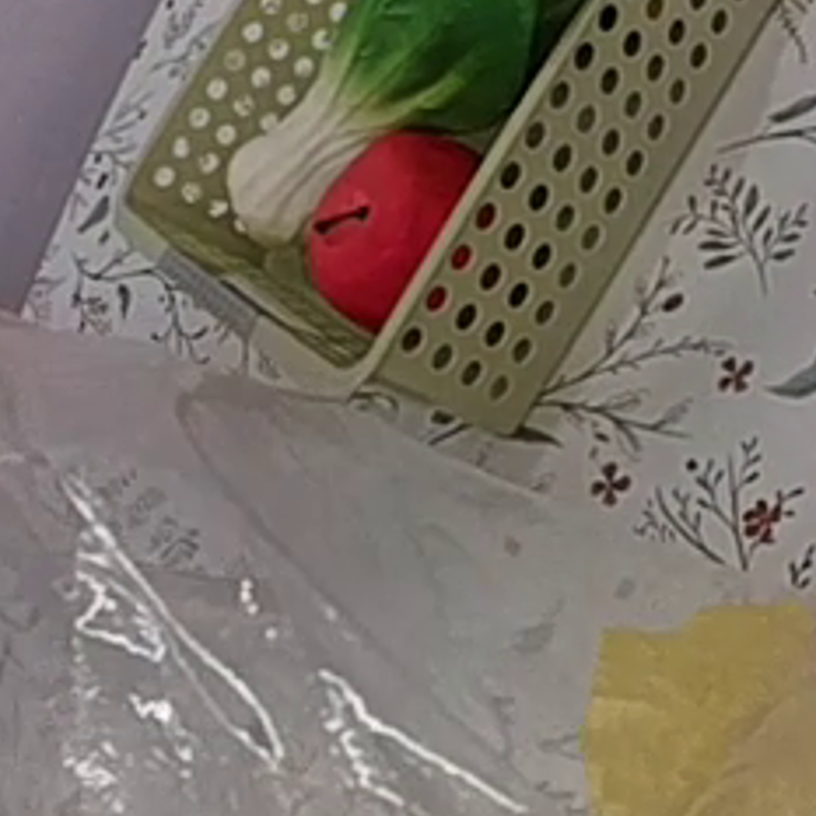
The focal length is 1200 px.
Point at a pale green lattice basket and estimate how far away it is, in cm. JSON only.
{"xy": [572, 180], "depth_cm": 38.3}
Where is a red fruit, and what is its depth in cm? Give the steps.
Position in the image: (393, 197)
Edges: (330, 300), (431, 135)
Size in pixels = sqrt((431 - 330)**2 + (300 - 135)**2) = 193 px
Actual size ~ 6.6 cm
Depth = focal length * actual size / size in pixels = 1200 * 6.6 / 193 = 41.0 cm
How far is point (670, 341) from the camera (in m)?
0.396
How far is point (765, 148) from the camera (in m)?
0.400
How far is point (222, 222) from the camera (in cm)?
51.6
